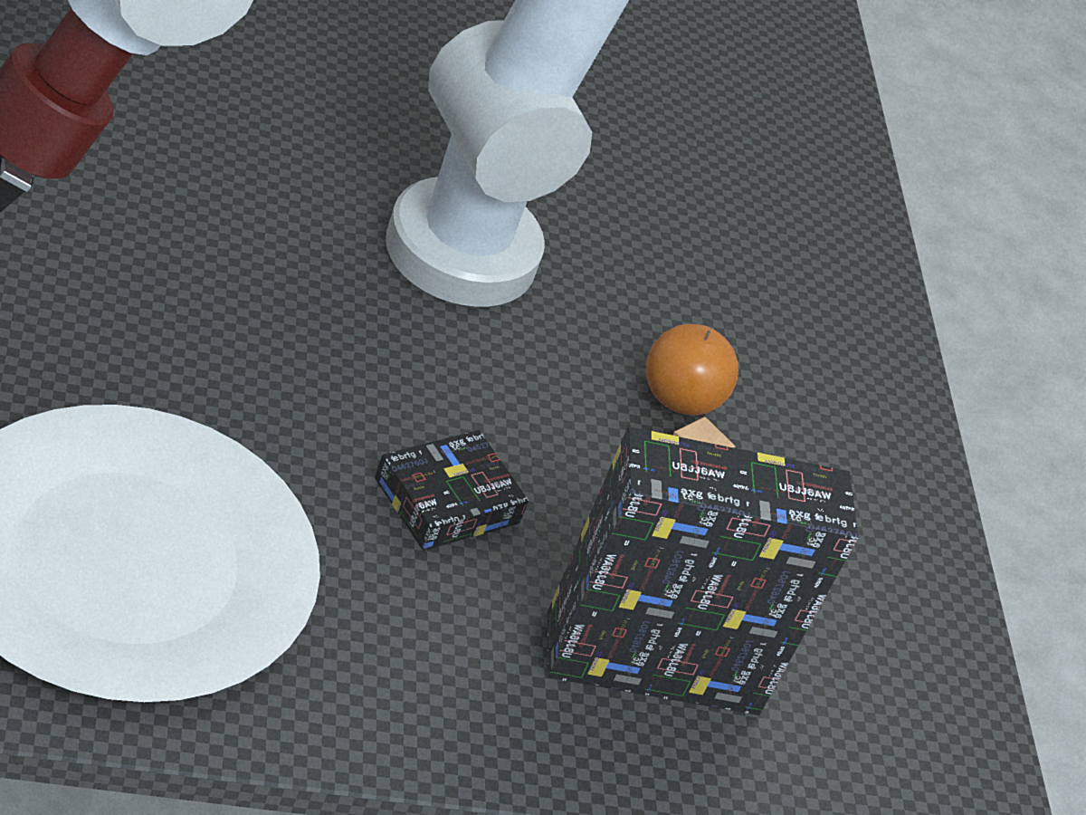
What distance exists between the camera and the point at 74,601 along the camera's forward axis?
62.17 inches

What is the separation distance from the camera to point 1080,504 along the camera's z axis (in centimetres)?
324.5

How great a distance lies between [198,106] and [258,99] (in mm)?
56

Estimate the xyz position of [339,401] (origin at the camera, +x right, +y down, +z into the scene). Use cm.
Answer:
(-15.4, -0.4, 178.6)

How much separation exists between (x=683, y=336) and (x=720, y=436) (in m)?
0.09

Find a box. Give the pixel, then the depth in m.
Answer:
(451,489), 1.715 m

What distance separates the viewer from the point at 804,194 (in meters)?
2.13

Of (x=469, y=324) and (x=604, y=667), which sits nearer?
(x=604, y=667)

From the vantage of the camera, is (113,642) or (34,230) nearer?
(113,642)

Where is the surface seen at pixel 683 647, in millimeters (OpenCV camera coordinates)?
(97, 165, 1627)

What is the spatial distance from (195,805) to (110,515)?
936mm

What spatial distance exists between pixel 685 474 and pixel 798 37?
2.898 feet

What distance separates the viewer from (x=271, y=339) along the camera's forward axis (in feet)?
5.95

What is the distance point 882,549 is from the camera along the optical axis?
72.34 inches

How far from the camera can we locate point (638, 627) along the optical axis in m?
1.61

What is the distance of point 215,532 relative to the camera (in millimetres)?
1656

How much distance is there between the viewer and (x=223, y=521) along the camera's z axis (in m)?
1.66

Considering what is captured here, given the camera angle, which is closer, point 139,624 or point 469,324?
point 139,624
